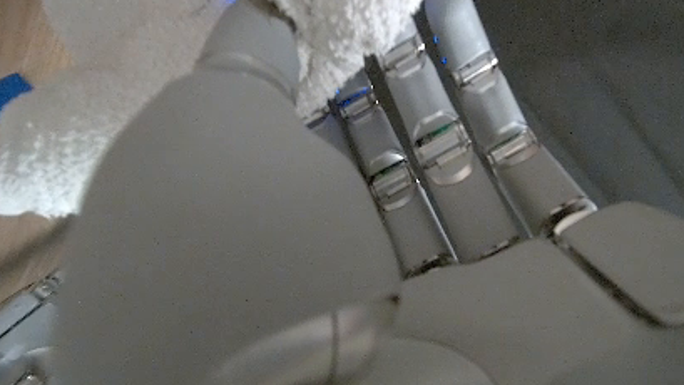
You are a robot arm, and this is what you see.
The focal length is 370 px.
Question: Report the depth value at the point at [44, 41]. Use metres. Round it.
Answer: about 0.26 metres

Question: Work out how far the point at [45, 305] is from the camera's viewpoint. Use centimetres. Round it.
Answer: about 40 centimetres

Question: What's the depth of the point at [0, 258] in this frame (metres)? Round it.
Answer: about 0.42 metres

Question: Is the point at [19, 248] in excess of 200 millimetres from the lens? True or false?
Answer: true

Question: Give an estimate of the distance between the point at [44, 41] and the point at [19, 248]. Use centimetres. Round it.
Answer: about 28 centimetres

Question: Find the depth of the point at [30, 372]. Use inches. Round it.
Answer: about 15 inches

